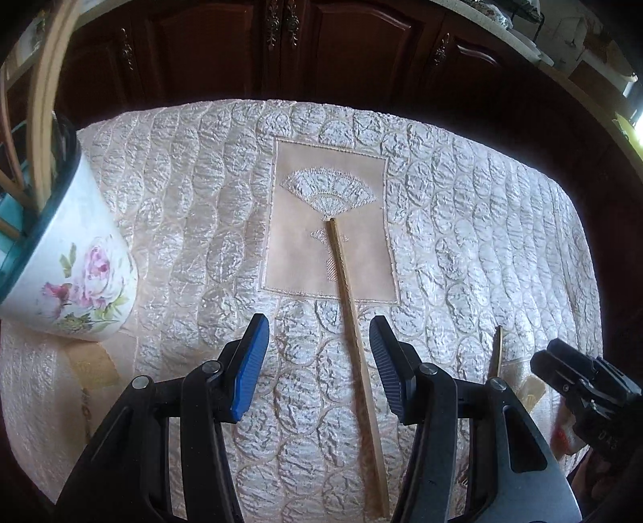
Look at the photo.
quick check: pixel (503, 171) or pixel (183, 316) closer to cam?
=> pixel (183, 316)
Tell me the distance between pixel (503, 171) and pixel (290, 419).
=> 33.6 cm
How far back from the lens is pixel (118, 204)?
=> 17.7 cm
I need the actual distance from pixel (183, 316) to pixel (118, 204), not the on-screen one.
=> 13.8 cm
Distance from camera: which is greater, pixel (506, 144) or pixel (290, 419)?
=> pixel (506, 144)
